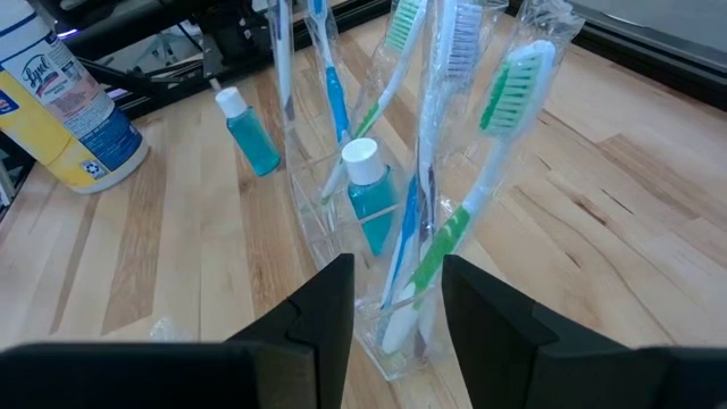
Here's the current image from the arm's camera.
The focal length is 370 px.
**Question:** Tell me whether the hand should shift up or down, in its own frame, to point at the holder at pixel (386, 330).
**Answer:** down

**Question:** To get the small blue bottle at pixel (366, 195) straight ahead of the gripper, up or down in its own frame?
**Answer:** down

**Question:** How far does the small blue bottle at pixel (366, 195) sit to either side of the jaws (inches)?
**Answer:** 0.3 to the left

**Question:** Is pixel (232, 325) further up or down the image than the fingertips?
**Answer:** down

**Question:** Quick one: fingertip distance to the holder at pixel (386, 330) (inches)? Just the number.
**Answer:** 4.8

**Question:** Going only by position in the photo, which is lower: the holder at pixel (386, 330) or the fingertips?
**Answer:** the holder at pixel (386, 330)

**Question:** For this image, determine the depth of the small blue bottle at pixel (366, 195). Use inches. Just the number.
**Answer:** 9.3

